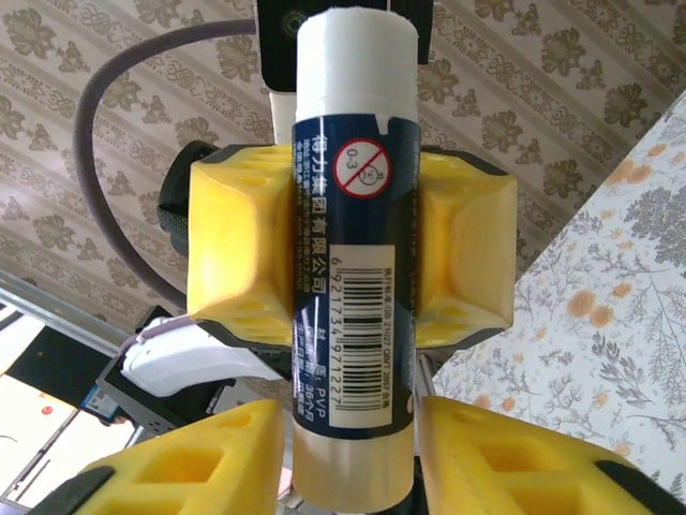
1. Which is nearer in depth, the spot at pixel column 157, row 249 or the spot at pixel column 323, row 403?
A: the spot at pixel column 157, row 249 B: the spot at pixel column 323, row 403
B
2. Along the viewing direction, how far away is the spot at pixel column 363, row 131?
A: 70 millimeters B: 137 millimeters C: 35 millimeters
A
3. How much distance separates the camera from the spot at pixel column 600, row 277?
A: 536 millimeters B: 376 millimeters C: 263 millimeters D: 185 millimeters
A
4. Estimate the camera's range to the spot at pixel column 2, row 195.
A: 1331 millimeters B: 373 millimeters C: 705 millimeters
C
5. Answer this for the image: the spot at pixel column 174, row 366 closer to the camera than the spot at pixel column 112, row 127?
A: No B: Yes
B
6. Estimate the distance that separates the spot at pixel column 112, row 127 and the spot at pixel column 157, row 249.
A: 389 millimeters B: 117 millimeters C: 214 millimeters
C
